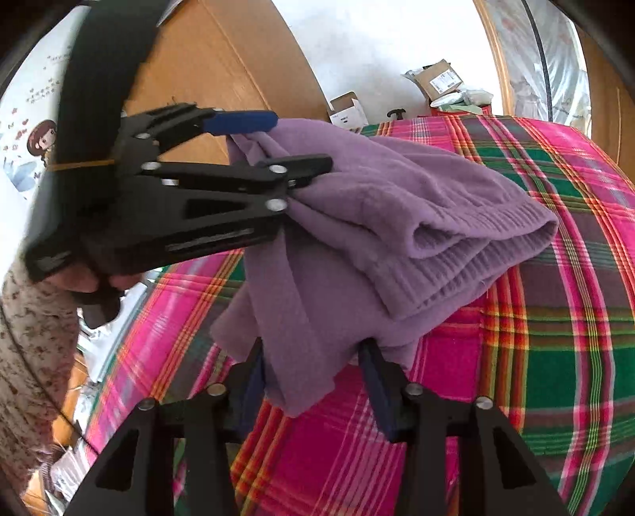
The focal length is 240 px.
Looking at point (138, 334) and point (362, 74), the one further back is point (362, 74).
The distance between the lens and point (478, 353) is 11.3 cm.
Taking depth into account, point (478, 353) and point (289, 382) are 10.6 cm apart.
